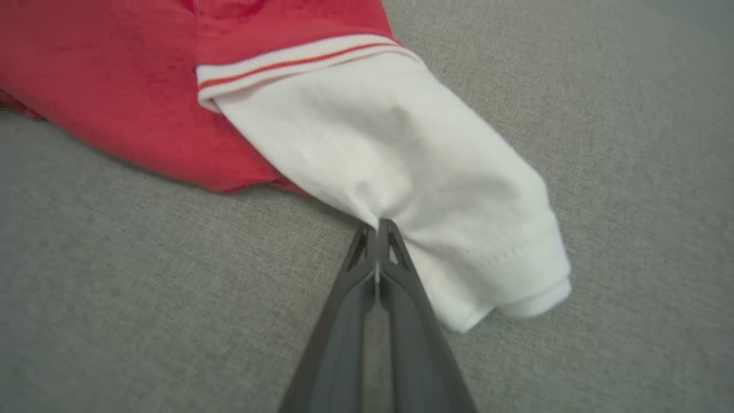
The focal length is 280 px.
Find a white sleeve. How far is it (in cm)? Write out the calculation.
Location: (360, 127)
Opposite edges: (304, 72), (552, 306)
Span in the image = sqrt((552 - 304)**2 + (306 - 72)**2) = 341 px
True span ~ 11.2 cm
Depth = focal length * true span / span in the image = 280 * 11.2 / 341 = 9.2 cm
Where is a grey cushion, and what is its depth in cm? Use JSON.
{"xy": [167, 277], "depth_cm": 10.3}
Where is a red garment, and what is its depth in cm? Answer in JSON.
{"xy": [100, 56], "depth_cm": 11.0}
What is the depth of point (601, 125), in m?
0.142
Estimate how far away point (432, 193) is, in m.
0.092
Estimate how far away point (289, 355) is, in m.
0.095
